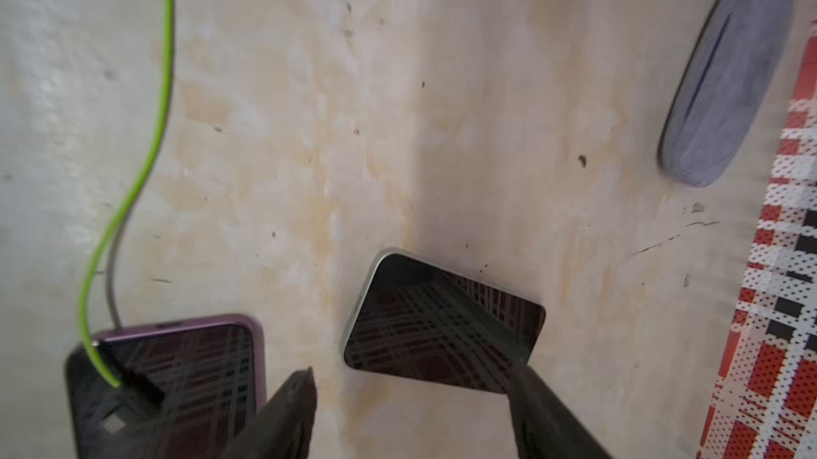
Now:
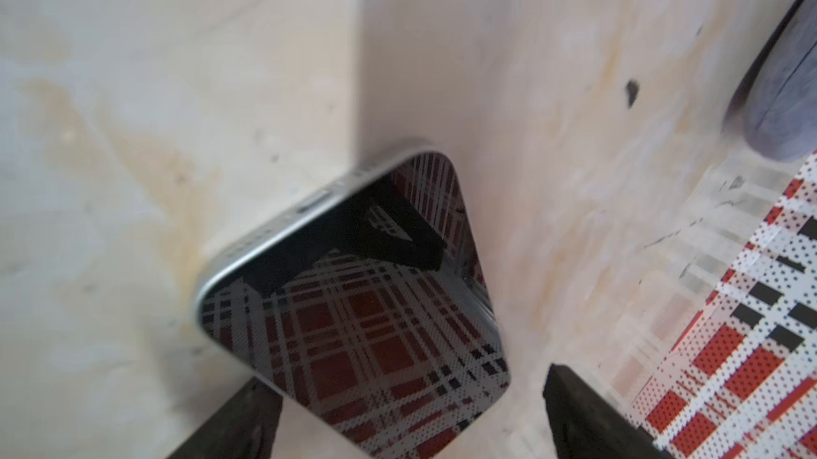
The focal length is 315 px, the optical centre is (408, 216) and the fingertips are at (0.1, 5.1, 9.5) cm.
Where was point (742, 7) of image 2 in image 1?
[634, 114]
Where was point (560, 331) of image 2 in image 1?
[586, 317]
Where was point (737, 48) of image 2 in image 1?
[642, 131]
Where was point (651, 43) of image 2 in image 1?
[586, 138]
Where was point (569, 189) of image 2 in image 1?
[561, 211]
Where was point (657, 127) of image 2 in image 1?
[607, 176]
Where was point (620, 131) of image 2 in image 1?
[583, 180]
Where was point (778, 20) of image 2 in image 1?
[666, 113]
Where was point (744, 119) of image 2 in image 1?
[664, 166]
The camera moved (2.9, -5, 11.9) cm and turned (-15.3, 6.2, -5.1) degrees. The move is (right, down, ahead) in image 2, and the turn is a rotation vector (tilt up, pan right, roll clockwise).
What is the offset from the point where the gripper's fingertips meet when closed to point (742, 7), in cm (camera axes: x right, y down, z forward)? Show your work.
Same point in image 1: (634, 114)
Lens distortion: small
Without the rotation = (634, 114) rotated by (15.3, -6.2, 5.1) degrees = (621, 43)
Parallax in x = 621 - 742 = -121 px
Pixels from centre = 621 - 408 = 213 px
Depth = (focal length × move right - pixels from centre × move ahead) / parallax = (315 × 2.9 - 213 × 11.9) / (-121) = (913.5 - 2534.7) / (-121) = -1621.2 / (-121) = 13.4 cm
Right of the camera ≈ 14.3 cm
Down from the camera ≈ -8.3 cm
Offset = (right, down, depth) - fingertips = (14.3, -8.3, 13.4) - (0.1, 5.1, 9.5) = (14.2, -13.4, 3.9) cm
Is that point where the fingertips would close? no
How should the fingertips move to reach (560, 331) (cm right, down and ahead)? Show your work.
Same point in image 1: (586, 317)
Lens distortion: small
Without the rotation = (586, 317) rotated by (15.3, -6.2, 5.1) degrees = (531, 239)
Parallax in y = 239 - 331 = -92 px
Pixels from centre = 239 - 216 = 23 px
Depth = (focal length × move down - pixels from centre × move ahead) / parallax = (315 × (-5) - 23 × 11.9) / (-92) = (-1575 - 273.7) / (-92) = -1848.7 / (-92) = 20.1 cm
Right of the camera ≈ 9.7 cm
Down from the camera ≈ 6.8 cm
Offset = (right, down, depth) - fingertips = (9.7, 6.8, 20.1) - (0.1, 5.1, 9.5) = (9.6, 1.7, 10.6) cm
Is that point where the fingertips would close? no
